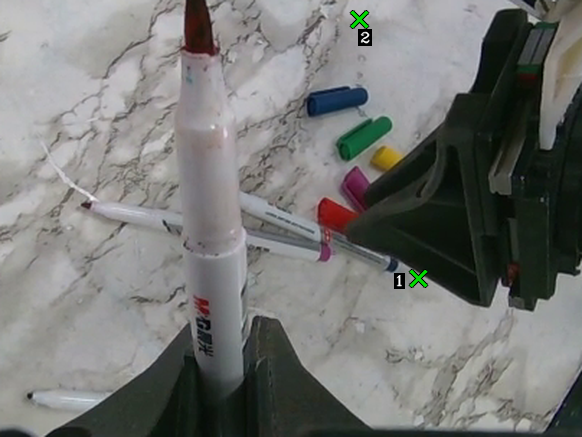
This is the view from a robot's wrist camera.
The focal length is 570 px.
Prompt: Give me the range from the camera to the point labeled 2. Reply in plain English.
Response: That's 37.2 cm.

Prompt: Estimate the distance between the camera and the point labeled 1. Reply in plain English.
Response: I'd say 35.1 cm.

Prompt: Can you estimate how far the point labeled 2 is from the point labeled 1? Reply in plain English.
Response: Roughly 16.9 cm.

